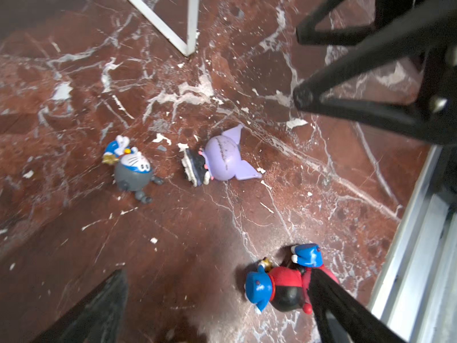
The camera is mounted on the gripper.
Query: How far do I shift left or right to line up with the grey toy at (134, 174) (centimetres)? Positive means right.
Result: -6.2
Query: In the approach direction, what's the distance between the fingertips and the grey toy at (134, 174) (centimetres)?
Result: 7.0
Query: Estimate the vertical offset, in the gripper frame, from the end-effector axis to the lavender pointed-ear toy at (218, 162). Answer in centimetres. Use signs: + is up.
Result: 2.2
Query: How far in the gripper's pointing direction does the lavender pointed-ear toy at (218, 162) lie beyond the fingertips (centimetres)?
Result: 8.3
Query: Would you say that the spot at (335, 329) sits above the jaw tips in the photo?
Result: no
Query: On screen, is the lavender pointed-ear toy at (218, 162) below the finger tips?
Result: no
